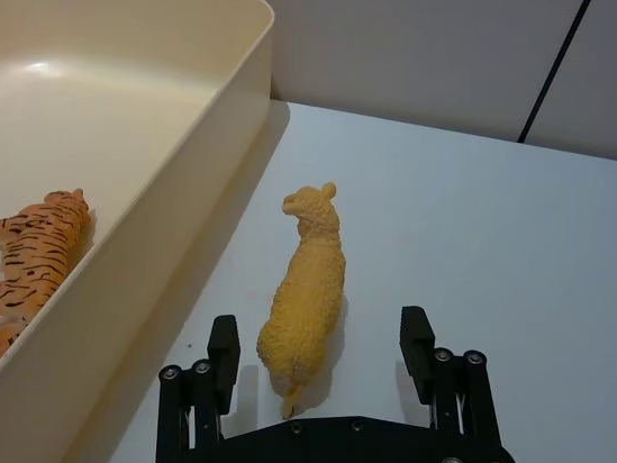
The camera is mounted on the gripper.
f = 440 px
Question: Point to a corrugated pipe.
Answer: I'd need a view that shows the corrugated pipe, and this one doesn't.

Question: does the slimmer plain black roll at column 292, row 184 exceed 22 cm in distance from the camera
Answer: I'd need a view that shows the slimmer plain black roll, and this one doesn't.

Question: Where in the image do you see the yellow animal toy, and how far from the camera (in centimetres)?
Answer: column 308, row 289, 17.4 cm

